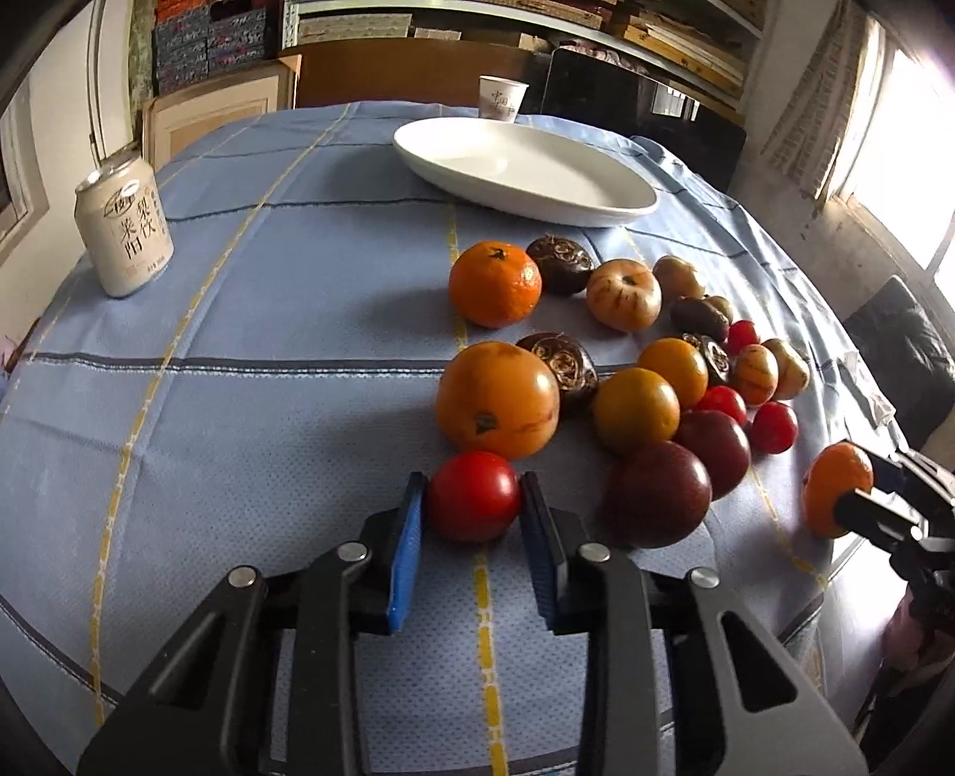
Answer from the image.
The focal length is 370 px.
With the camera at the origin and axes x forward, y left, z up, what are the coordinates of the paper cup in meters? [0.397, -0.043, 0.426]
